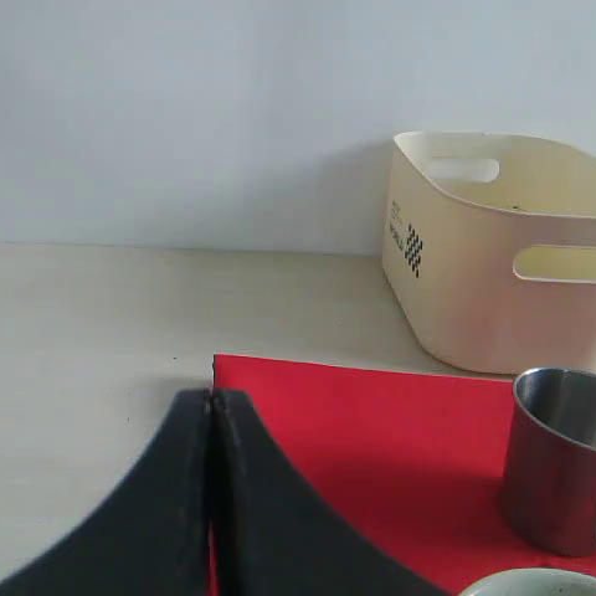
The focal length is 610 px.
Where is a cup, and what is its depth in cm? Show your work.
Position in the image: (560, 458)
Edge pixels: (555, 368), (555, 553)
Span in the image = 553 − 368 = 185 px
True span ≈ 10.0 cm
Distance from the camera = focal length × true span / span in the image = 610 × 10.0 / 185 = 33.0 cm
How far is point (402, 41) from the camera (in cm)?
60.2
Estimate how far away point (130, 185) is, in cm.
67.4
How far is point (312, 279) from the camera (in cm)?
64.1
